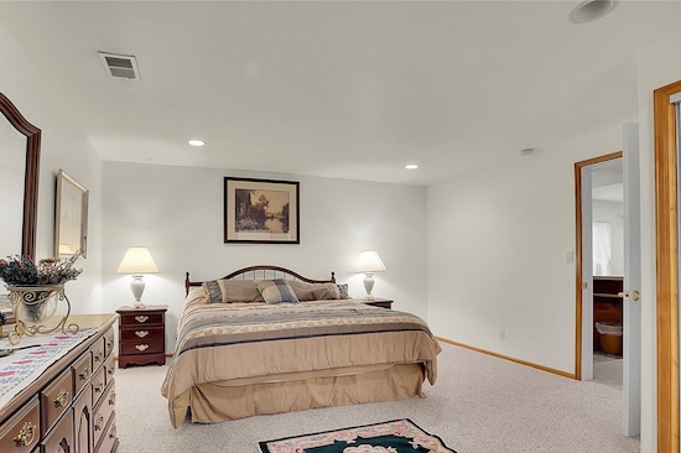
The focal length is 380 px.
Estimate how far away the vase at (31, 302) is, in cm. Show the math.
Edge pixels: (7, 288), (62, 288)
Physical size ≈ 22.7 cm
Size in pixels = 62 - 7 = 55 px
Depth = focal length · physical size / size in pixels = 380 · 22.7 / 55 = 156.8 cm
